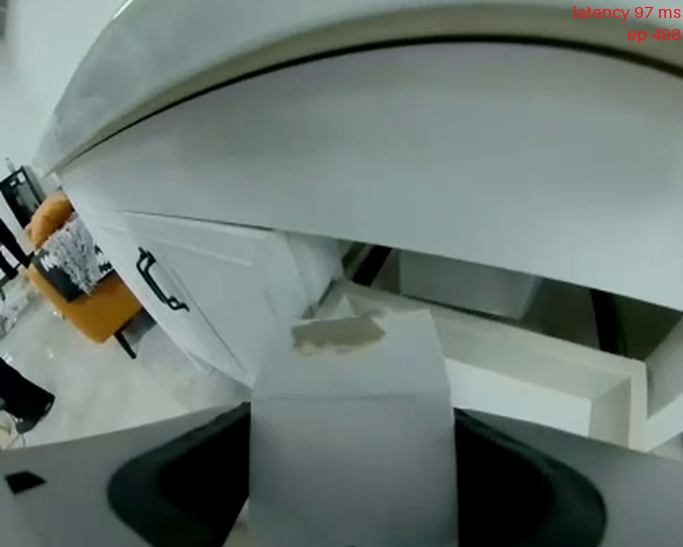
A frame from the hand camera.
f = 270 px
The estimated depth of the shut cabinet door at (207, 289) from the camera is 32 cm.
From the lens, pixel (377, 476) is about 7 cm away.
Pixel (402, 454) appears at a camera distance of 7 cm.
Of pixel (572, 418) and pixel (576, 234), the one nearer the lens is pixel (576, 234).
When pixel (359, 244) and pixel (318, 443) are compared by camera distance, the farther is pixel (359, 244).
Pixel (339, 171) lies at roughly 12 cm from the camera.
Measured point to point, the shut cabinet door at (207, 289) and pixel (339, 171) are 27 cm apart.
